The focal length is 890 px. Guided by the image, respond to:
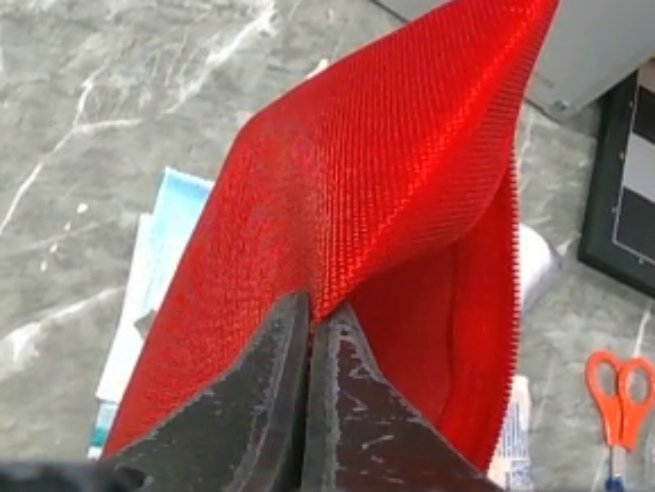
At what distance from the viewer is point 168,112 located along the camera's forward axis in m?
0.397

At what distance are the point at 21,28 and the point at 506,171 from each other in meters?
0.273

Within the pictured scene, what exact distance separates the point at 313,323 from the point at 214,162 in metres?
0.273

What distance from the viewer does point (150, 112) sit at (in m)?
0.394

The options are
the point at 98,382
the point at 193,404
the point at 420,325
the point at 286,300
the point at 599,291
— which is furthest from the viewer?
the point at 599,291

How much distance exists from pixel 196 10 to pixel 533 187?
195 mm

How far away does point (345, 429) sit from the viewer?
9.1 centimetres

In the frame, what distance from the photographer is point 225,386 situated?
0.104 meters

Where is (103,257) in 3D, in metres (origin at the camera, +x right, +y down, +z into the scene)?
(-0.091, 0.004, 0.364)

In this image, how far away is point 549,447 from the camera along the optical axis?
41.5 cm

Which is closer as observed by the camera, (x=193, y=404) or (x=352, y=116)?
(x=193, y=404)

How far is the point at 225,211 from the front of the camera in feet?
0.635

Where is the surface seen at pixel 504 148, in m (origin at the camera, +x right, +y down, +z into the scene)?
(0.034, -0.019, 0.170)

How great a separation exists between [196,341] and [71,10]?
10.65 inches

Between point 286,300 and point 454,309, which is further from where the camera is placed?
point 454,309

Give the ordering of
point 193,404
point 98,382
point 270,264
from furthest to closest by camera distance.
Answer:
point 98,382 → point 270,264 → point 193,404

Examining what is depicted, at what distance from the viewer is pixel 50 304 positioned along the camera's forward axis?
1.150 feet

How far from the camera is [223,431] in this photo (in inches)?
3.58

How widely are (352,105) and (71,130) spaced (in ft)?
0.754

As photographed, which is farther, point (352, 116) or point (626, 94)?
point (626, 94)

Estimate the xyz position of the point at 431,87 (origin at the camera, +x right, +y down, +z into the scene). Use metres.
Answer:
(0.020, -0.030, 0.165)

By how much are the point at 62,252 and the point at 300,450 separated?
286 mm

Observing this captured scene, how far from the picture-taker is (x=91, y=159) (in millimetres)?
375
